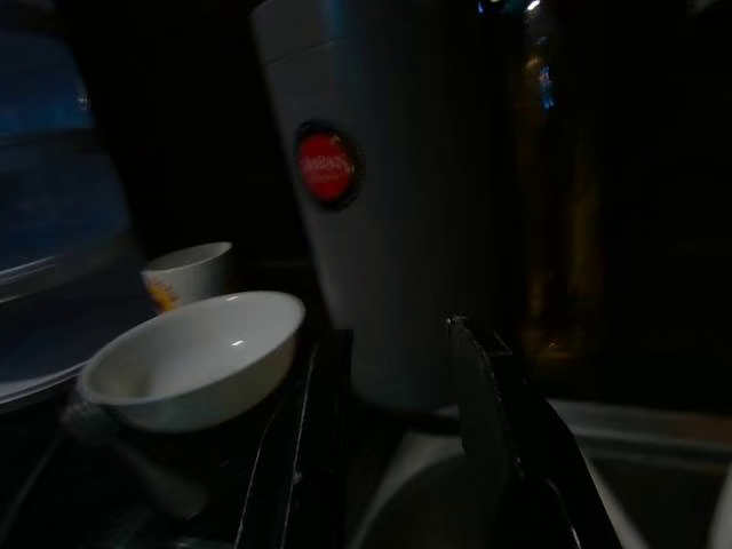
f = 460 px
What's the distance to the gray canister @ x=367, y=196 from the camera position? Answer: 25.1 centimetres
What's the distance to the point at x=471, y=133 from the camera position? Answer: 25.9 centimetres
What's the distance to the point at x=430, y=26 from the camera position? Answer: 22.8 centimetres
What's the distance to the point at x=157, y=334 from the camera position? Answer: 39.2 centimetres
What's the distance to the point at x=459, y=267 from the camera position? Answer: 27.3 centimetres
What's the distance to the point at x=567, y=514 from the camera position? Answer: 6.0 centimetres
